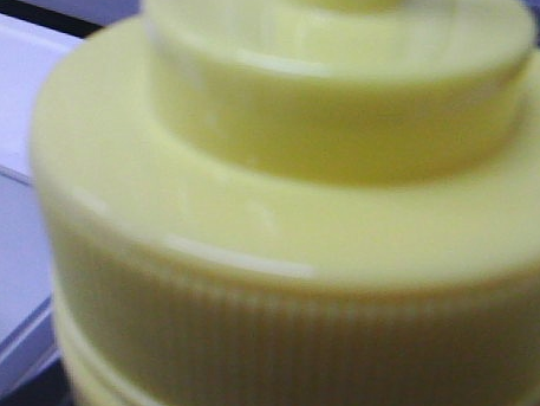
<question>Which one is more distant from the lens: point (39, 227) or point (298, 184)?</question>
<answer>point (39, 227)</answer>
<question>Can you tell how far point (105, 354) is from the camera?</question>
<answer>about 69 millimetres</answer>
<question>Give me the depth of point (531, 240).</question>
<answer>about 67 millimetres</answer>
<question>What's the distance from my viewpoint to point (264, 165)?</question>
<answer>about 63 millimetres</answer>
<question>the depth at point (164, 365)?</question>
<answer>about 63 millimetres</answer>
